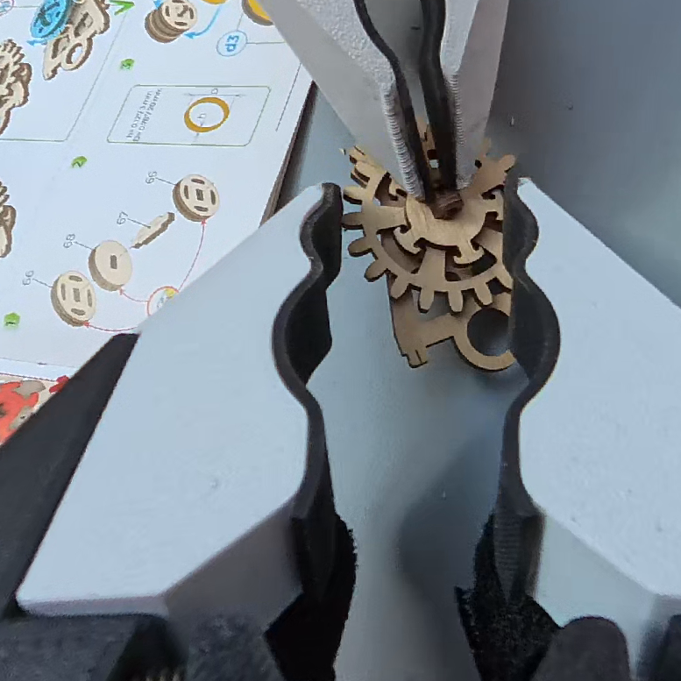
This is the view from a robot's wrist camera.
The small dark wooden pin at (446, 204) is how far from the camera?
About 141 mm from the camera.
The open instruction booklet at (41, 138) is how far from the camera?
About 223 mm from the camera.
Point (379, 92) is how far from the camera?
About 127 mm from the camera.
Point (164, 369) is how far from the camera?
About 93 mm from the camera.
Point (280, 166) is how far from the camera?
About 189 mm from the camera.
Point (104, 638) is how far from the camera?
About 68 mm from the camera.
